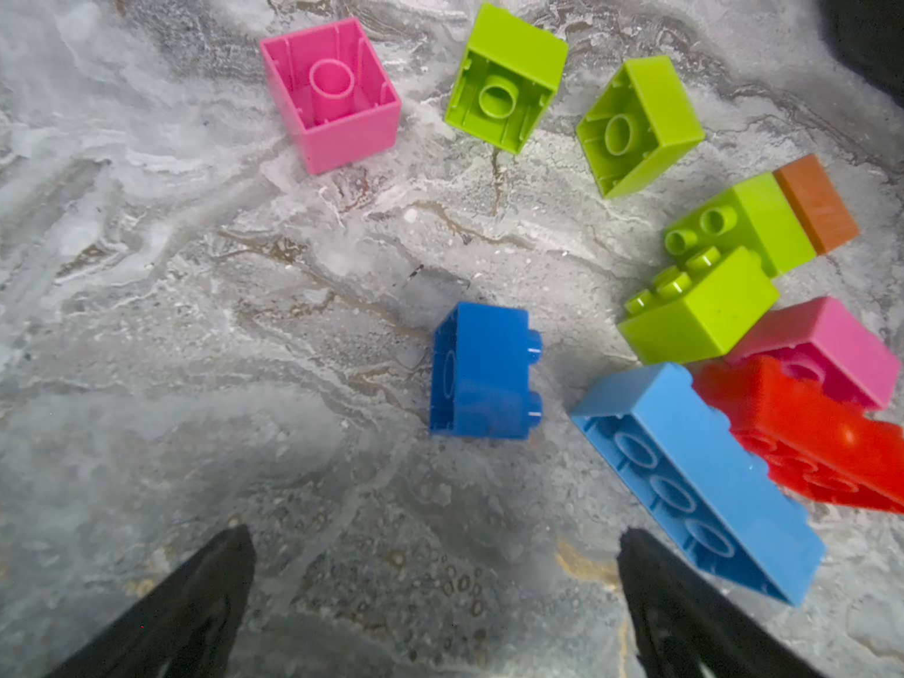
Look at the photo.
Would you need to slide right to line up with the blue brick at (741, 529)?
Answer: Yes.
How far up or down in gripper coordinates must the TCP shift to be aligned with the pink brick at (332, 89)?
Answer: Up by 9.6 cm.
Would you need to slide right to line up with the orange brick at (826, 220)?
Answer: Yes.
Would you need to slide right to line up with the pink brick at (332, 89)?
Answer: No.
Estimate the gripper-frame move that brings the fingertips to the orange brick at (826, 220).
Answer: Right by 13.6 cm, then up by 5.9 cm, then forward by 7.5 cm.
